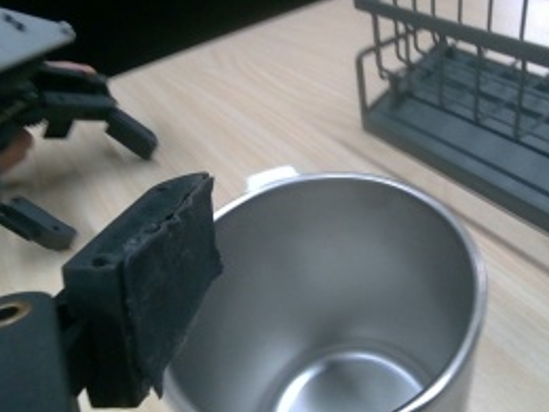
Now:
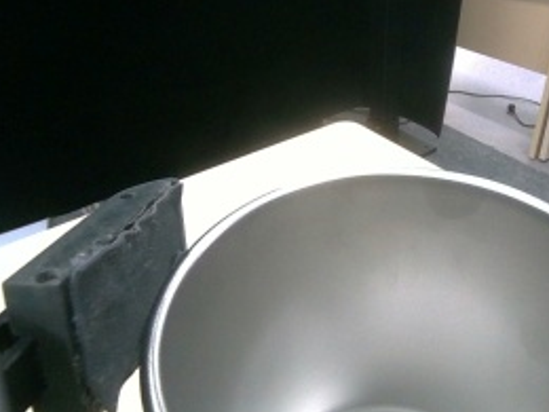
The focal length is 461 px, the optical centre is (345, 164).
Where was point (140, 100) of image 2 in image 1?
[202, 2]
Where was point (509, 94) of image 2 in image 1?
hidden
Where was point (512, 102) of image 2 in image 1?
hidden
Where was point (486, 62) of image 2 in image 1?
out of view
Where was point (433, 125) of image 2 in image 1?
hidden
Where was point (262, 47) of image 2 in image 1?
out of view
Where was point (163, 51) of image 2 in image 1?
out of view
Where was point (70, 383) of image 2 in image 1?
on the gripper
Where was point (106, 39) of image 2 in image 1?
out of view
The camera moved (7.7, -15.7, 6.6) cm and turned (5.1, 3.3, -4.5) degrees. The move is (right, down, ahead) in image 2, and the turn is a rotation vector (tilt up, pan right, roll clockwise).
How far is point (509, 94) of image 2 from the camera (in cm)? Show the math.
Same point in image 1: hidden, so can't triangulate
Estimated depth ≈ 228.4 cm
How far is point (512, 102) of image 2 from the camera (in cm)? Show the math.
Same point in image 1: hidden, so can't triangulate
Estimated depth ≈ 221.2 cm
